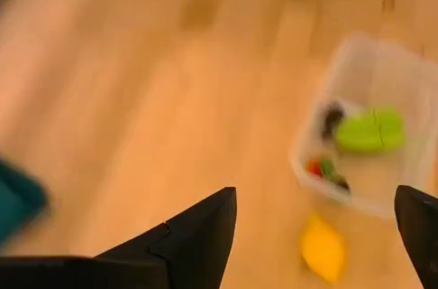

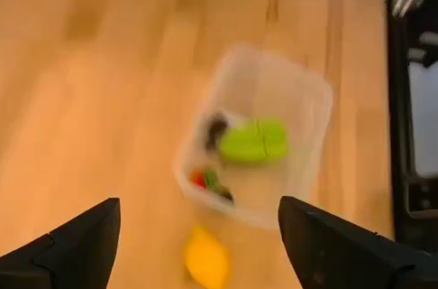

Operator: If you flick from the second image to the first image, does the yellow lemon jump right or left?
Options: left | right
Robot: right
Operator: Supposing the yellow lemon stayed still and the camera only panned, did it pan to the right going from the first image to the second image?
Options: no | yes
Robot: yes
